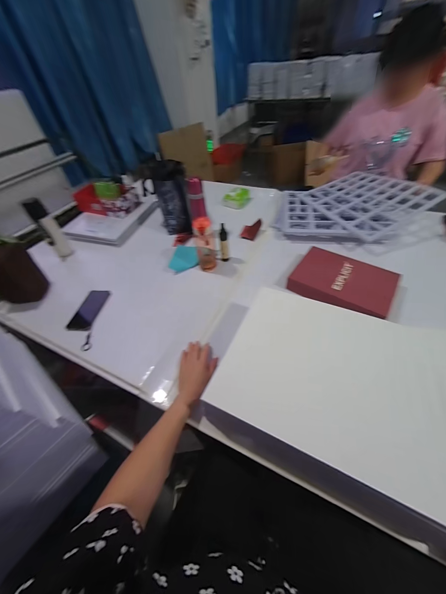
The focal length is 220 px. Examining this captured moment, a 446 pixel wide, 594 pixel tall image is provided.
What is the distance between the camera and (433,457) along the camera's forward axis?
1.522ft

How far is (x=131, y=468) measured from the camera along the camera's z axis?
364 mm

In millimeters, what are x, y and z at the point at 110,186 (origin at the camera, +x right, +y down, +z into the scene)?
(-628, -617, 1223)

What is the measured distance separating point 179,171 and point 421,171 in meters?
1.17

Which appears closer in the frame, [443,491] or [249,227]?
[443,491]

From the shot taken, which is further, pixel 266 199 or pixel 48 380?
pixel 266 199

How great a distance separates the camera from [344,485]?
17.24 inches

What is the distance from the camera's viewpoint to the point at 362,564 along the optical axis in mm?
491

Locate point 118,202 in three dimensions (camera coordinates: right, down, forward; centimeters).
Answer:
(-51.3, -46.3, 107.3)

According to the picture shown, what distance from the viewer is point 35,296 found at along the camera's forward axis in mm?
901

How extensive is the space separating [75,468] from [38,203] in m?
0.96

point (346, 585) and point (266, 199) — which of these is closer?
point (346, 585)

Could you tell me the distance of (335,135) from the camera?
3.993ft

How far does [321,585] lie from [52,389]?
2.505 feet

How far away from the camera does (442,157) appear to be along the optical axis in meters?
1.02

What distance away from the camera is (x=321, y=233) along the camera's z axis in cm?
95.1

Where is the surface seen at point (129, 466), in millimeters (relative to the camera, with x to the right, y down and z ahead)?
(-157, 283, 365)

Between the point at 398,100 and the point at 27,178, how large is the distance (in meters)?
2.31

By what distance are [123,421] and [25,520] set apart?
55.0 cm

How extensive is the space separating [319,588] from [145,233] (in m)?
1.30

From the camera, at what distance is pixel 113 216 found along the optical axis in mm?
1119

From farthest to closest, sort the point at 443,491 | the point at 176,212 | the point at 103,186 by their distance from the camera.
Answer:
1. the point at 103,186
2. the point at 176,212
3. the point at 443,491

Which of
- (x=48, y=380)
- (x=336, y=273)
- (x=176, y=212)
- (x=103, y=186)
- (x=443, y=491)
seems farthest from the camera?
(x=103, y=186)
